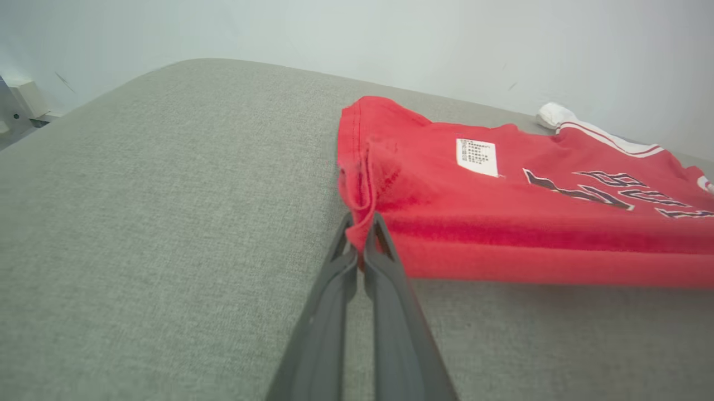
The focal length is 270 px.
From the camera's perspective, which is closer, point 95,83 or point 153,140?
point 153,140

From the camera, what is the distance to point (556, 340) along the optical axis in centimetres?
15.1

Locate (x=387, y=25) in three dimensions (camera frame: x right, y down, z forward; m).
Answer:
(0.056, -0.366, 0.516)

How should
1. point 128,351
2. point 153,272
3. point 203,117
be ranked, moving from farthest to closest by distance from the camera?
point 203,117
point 153,272
point 128,351

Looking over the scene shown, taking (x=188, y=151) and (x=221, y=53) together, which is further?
(x=221, y=53)

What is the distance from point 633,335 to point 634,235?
0.062 m

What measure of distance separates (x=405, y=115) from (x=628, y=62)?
0.577 m

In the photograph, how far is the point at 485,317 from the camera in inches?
6.03

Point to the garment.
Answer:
(530, 211)

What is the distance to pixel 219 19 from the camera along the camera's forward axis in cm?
52.3

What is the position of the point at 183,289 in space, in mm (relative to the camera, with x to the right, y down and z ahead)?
(-94, 41, 141)

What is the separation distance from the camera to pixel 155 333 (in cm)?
12.8

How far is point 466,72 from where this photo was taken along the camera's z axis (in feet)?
1.828

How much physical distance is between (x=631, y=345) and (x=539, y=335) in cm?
6.2

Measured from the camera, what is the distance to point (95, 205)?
168 mm

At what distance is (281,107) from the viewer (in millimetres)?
283

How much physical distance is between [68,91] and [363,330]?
95.0 cm

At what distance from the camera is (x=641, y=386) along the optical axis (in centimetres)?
13.8
